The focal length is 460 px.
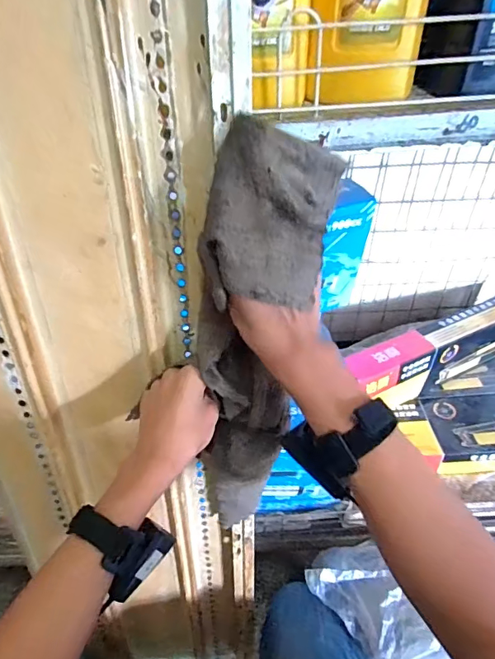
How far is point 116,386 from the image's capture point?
0.492 m

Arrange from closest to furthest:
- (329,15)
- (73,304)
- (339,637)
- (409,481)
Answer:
1. (409,481)
2. (329,15)
3. (73,304)
4. (339,637)

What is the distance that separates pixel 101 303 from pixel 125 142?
15.3 cm

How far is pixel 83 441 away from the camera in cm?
51.0

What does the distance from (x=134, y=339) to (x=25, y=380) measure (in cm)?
12.5

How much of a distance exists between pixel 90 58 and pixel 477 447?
84.1cm

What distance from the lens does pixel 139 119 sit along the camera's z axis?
14.69 inches

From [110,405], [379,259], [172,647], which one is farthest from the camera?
[379,259]

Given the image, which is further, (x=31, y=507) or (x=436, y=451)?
(x=436, y=451)

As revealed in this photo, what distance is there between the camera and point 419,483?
332 mm

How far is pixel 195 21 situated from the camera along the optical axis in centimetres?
35.9

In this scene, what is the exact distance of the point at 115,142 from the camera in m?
0.378

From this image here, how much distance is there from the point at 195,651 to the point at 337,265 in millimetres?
729

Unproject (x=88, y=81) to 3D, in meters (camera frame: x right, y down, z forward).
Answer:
(-0.123, -0.187, 0.367)

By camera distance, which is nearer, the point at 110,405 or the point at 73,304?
the point at 73,304

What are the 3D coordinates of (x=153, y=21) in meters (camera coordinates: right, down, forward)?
(-0.070, -0.219, 0.354)

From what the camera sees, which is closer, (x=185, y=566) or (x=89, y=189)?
(x=89, y=189)

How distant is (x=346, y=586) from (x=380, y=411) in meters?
0.457

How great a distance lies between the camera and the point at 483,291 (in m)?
1.058

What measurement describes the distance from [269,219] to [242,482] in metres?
0.311

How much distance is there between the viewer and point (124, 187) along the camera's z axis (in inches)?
15.41

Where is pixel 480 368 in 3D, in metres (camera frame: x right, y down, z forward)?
(0.496, 0.093, 1.012)

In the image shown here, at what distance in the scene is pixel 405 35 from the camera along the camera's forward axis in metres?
0.393
